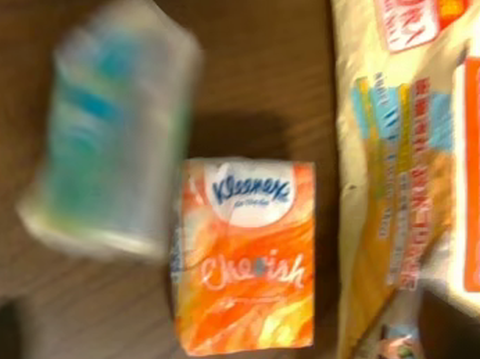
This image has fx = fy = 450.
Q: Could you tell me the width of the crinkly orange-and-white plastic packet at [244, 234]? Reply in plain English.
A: The crinkly orange-and-white plastic packet at [244, 234]: about 5.4 cm.
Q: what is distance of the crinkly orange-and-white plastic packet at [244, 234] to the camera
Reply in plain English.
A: Around 16.9 cm.
